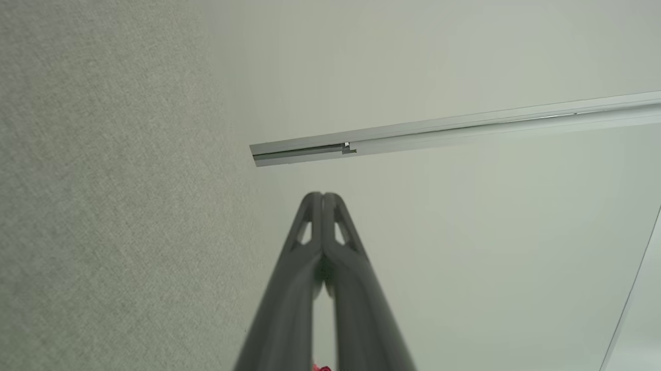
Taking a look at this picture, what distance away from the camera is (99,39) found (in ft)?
0.667

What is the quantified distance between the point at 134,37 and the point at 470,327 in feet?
3.932

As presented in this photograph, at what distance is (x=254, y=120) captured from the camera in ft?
2.489

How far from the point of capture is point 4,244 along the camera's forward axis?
13.9 cm

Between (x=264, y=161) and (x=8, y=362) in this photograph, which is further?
(x=264, y=161)

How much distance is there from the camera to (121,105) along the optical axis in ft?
0.705

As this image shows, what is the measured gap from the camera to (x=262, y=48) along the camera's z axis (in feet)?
2.223

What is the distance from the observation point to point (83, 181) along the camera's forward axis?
0.594 feet

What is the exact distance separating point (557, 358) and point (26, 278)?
1.456 meters

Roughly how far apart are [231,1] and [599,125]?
85.4 cm

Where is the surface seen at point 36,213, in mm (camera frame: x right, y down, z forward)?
(-144, 14, 154)

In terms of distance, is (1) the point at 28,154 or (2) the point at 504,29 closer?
(1) the point at 28,154

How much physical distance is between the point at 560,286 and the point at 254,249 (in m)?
1.004

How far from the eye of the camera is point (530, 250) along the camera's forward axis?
0.908 metres

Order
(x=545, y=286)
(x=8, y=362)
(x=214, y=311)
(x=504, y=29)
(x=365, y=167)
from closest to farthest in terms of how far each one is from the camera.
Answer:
1. (x=8, y=362)
2. (x=214, y=311)
3. (x=504, y=29)
4. (x=365, y=167)
5. (x=545, y=286)

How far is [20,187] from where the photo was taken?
0.148 metres

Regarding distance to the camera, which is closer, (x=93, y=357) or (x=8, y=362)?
(x=8, y=362)

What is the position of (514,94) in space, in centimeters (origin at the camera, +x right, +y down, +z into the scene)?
(39.8, -19.7, 69.0)

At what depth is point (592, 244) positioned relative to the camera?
0.889 metres

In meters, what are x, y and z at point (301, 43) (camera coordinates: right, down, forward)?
(-0.060, -0.297, 0.668)

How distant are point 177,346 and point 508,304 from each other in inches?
41.91

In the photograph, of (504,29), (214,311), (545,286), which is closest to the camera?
(214,311)

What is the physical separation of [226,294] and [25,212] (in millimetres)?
194
